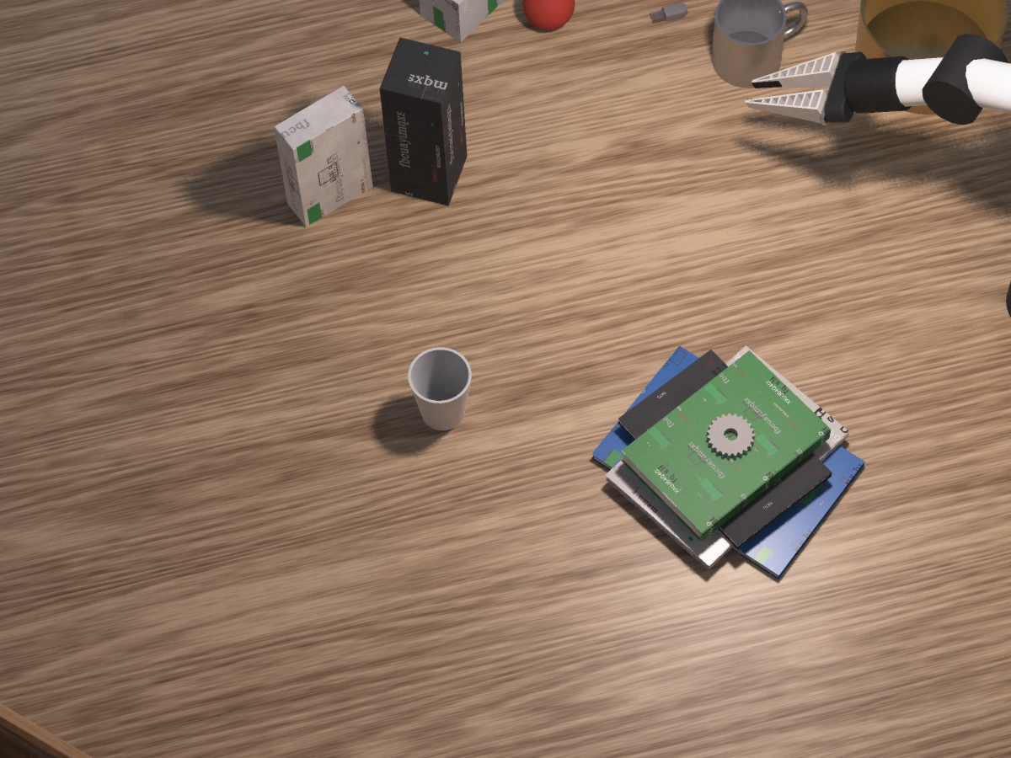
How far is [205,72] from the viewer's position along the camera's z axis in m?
3.12

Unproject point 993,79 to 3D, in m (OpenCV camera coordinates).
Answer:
(0.508, -0.312, 2.719)

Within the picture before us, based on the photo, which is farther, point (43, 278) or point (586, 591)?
point (43, 278)

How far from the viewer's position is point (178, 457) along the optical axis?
2881 millimetres

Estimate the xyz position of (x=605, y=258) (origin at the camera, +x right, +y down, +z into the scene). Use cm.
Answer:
(11.4, -13.8, 299.0)

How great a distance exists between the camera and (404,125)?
9.526ft

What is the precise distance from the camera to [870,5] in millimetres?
3101

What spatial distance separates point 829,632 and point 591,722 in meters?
0.27

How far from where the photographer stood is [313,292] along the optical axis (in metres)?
2.98

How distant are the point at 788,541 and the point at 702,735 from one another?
0.24 metres

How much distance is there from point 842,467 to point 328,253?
63.9 cm

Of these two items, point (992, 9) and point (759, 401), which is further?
point (992, 9)

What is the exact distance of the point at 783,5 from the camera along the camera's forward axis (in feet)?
10.04

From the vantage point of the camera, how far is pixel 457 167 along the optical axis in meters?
3.02

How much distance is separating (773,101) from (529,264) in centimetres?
33.4

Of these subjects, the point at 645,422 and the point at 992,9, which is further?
the point at 992,9

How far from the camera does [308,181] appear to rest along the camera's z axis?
9.663 feet
